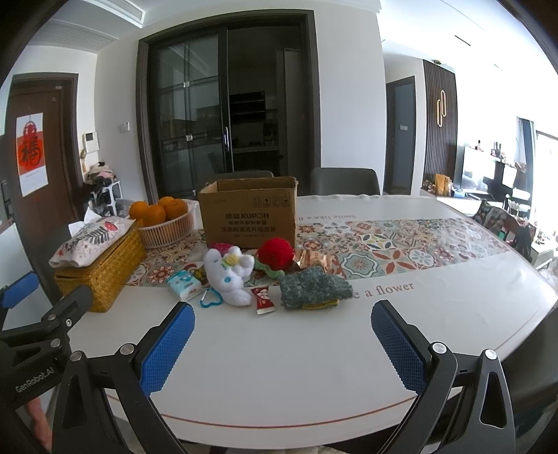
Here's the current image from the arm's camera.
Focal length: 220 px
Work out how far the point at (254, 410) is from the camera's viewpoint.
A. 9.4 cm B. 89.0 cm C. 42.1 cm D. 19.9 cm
D.
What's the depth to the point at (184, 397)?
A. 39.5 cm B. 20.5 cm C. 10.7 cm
B.
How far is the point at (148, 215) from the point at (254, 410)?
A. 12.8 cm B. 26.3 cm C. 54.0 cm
C.
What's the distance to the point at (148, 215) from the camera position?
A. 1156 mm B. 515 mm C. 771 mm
B.
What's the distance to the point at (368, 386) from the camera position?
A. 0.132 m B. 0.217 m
B.
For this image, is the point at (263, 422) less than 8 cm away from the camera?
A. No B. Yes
A.
